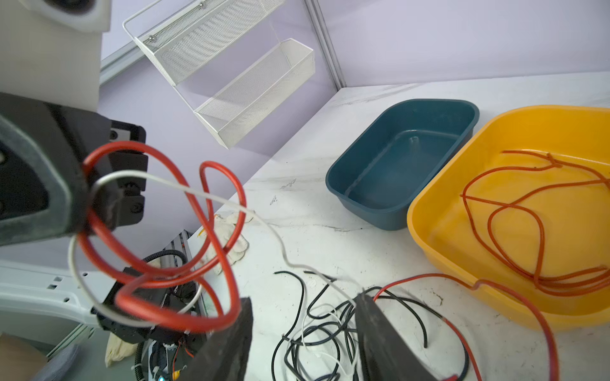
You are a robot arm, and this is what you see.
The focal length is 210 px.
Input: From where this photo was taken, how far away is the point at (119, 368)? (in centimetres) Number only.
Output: 41.7
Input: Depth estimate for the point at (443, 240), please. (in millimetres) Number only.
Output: 285
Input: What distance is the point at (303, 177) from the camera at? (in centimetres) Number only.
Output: 54.0
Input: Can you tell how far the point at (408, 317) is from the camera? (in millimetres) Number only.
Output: 253
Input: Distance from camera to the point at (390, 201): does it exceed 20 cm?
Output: Yes.
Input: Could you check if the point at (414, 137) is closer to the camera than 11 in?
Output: No.
